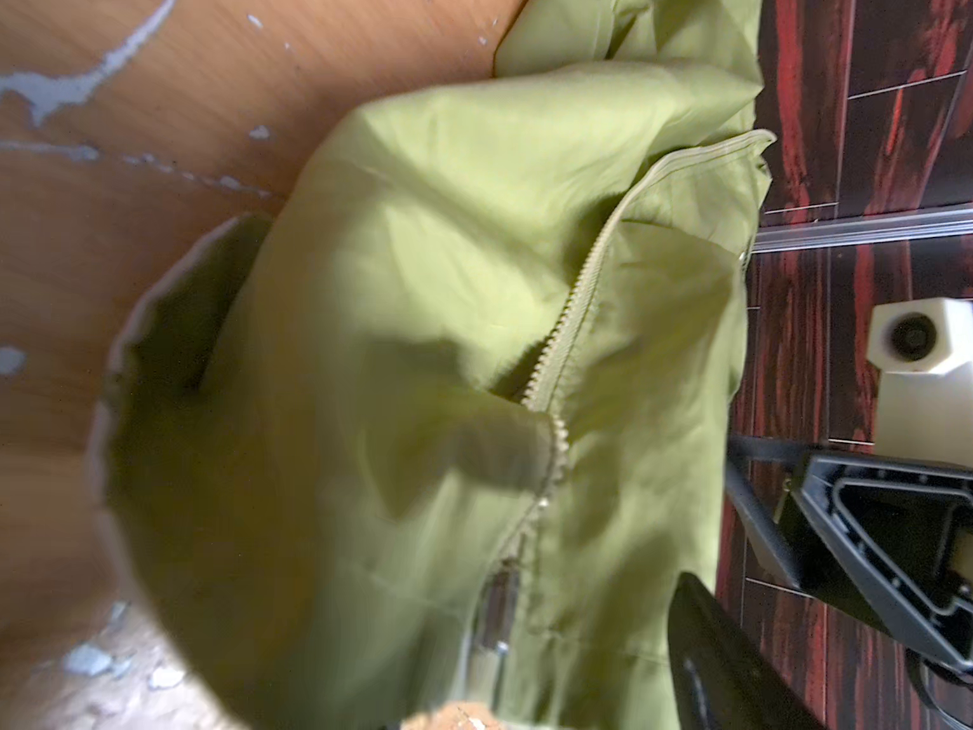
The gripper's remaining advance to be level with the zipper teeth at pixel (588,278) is 115 mm.
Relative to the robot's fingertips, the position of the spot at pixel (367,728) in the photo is lower.
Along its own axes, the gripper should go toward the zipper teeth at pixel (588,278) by 24 mm right and 34 mm up.
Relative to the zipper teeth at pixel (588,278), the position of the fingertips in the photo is lower.
